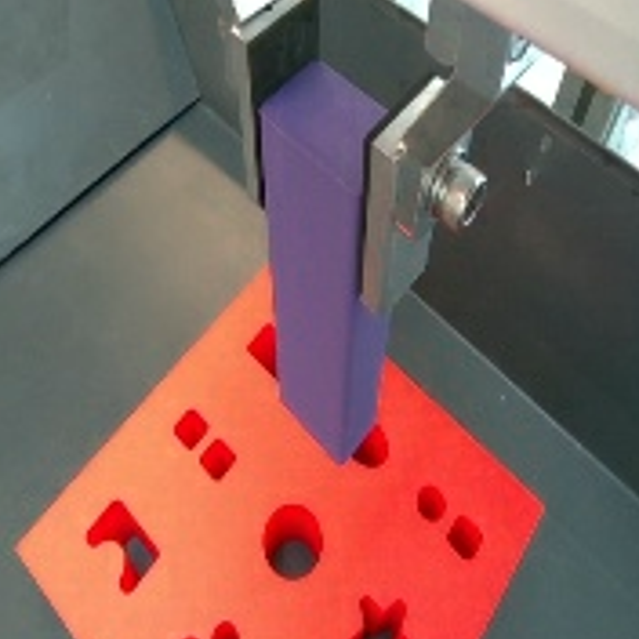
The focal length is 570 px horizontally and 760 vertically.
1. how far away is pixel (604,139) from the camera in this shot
Close to 0.406 m.
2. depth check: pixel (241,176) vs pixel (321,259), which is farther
The farther one is pixel (241,176).
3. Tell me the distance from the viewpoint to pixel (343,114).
Somewhere near 0.136 m.
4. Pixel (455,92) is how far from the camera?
0.115 m, roughly.
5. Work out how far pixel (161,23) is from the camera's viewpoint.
I'd estimate 0.559 m.
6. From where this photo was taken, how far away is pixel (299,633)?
Approximately 0.315 m.
